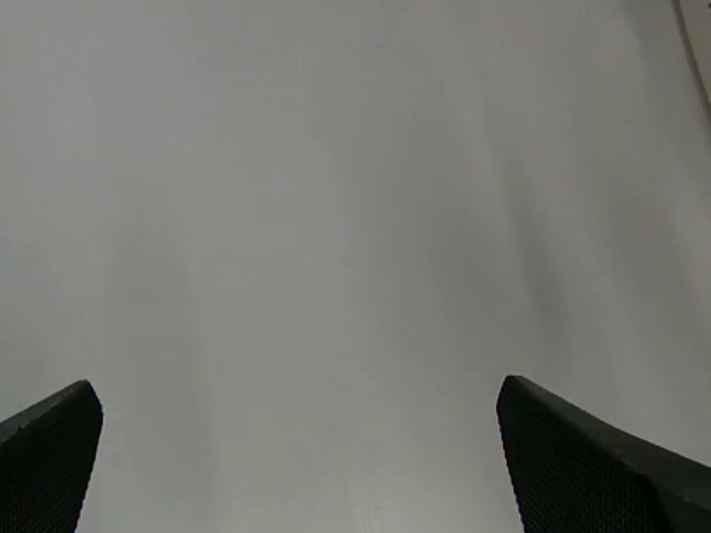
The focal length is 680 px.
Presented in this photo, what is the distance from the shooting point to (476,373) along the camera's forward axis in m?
0.493

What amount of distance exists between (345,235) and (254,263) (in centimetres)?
7.2

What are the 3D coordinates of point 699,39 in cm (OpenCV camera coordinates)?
(33.3, -21.9, 69.7)

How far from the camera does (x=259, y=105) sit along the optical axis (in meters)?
0.511

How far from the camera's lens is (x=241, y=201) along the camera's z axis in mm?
478

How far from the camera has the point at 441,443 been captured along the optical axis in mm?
464

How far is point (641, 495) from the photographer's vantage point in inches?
3.51

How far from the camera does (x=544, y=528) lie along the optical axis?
0.124 meters

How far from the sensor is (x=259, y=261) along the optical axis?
467 mm

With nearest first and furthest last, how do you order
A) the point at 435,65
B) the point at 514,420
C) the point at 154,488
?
the point at 514,420, the point at 154,488, the point at 435,65

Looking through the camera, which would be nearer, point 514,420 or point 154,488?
point 514,420

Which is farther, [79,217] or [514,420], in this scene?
[79,217]

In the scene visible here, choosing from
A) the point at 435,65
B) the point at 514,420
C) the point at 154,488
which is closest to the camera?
the point at 514,420

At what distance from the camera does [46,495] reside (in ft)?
0.368

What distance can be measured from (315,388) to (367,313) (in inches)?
2.67

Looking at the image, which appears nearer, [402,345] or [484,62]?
[402,345]

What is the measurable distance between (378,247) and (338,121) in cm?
10.5

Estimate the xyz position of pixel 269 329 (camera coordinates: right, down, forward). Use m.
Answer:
(-0.057, 0.042, 0.451)

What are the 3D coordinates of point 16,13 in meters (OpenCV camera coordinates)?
(-0.239, -0.179, 0.472)

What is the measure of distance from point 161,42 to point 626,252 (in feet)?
1.333

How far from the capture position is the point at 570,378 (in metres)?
0.520

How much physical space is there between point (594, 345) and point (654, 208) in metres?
0.153

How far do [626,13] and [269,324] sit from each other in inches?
19.29
